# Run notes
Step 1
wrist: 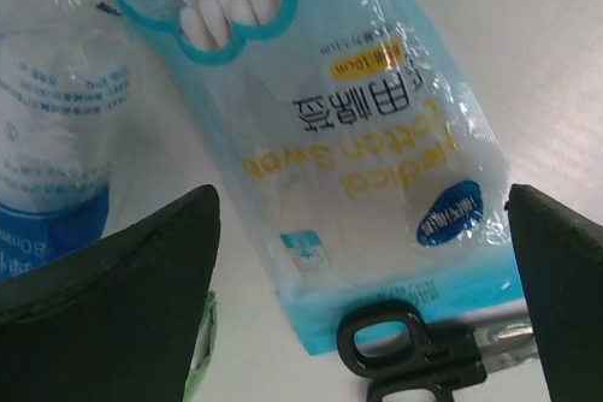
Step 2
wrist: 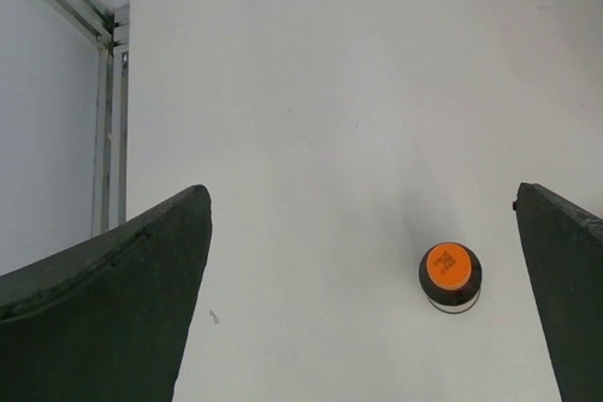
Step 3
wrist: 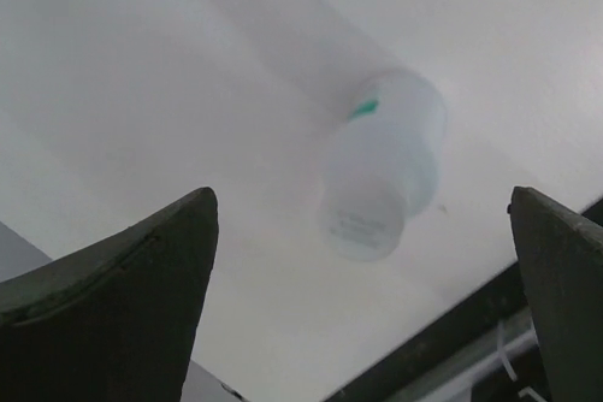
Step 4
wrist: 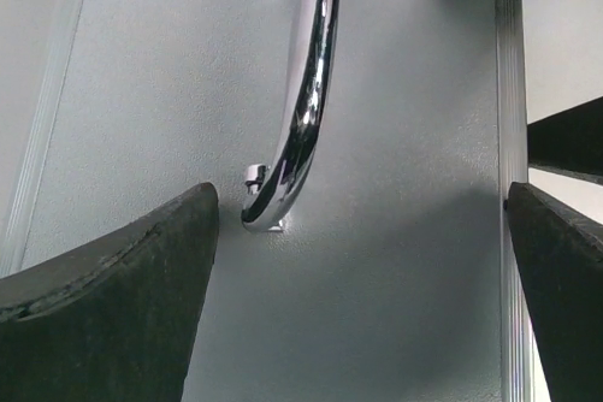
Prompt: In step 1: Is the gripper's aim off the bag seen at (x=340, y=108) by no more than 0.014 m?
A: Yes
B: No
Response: B

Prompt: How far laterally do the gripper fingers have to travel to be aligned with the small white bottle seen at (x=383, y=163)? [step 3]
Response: right: 0.006 m

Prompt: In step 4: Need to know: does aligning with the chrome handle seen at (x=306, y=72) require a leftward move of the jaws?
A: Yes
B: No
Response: A

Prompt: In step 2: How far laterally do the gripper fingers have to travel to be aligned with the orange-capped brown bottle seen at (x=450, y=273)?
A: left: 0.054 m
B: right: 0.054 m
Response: B

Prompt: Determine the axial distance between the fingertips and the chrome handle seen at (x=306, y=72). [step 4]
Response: 0.012 m

